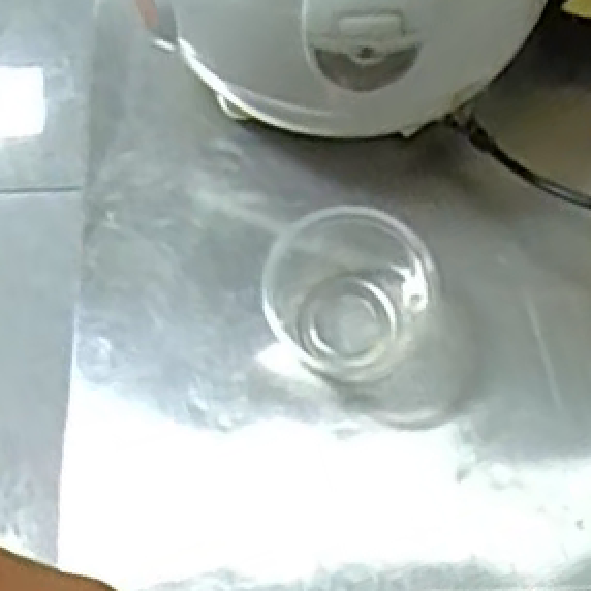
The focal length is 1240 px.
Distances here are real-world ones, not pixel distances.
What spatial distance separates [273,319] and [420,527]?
0.259 meters

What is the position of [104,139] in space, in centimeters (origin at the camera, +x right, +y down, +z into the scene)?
(-11.9, -9.7, 76.9)

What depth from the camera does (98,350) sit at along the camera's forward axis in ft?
2.344

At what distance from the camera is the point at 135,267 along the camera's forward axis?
2.405ft

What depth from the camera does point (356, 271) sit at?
0.717 meters

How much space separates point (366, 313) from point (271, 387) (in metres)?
0.070

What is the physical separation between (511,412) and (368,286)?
0.197 meters

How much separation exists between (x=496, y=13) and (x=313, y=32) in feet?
0.332

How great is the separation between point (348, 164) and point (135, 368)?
18.4 centimetres

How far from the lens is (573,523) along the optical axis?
87.7 cm

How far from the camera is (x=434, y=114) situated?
0.673 m

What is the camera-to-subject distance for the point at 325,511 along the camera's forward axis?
898mm

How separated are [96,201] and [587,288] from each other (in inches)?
12.74

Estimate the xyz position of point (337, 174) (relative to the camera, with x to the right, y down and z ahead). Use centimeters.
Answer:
(2.7, -7.6, 77.4)

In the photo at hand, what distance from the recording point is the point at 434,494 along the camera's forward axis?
0.891 metres

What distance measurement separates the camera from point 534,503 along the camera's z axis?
879 mm

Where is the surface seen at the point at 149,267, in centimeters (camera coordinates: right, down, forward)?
(-8.6, -1.7, 73.2)

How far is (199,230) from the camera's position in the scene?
736mm
